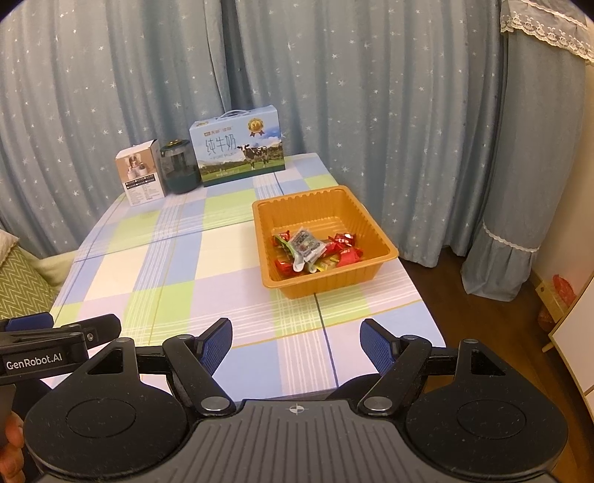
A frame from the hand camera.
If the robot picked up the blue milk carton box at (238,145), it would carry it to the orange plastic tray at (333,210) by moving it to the right in the frame.
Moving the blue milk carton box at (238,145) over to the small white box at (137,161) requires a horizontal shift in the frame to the left.
